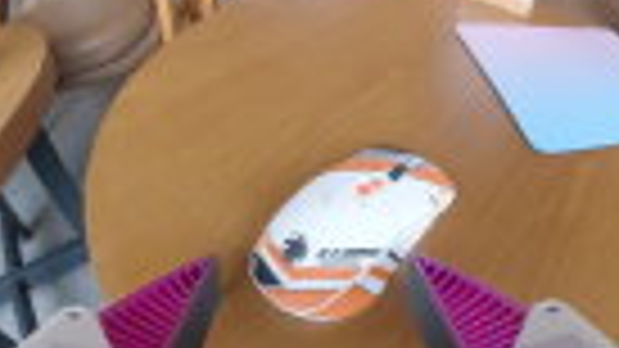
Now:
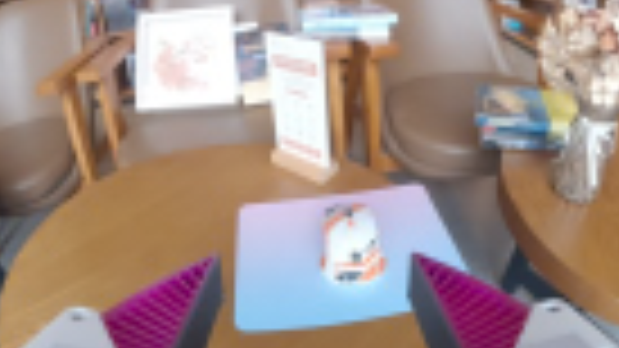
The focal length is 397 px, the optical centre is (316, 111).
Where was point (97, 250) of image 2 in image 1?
[269, 70]
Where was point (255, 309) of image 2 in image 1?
[547, 126]
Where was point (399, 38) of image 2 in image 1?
out of view
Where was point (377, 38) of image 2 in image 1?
out of view
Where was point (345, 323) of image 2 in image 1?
out of view
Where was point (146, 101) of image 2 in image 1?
out of view
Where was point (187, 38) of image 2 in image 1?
out of view
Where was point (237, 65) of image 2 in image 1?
out of view
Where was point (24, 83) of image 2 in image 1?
out of view
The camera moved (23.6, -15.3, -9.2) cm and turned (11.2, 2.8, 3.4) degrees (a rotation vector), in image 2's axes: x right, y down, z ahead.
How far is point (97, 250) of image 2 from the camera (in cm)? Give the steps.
Same point in image 1: (269, 70)
Lens distortion: too large to triangulate
Depth ~ 45.3 cm
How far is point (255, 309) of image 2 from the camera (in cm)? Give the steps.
Same point in image 1: (547, 126)
Lens distortion: too large to triangulate
Depth ~ 38.0 cm
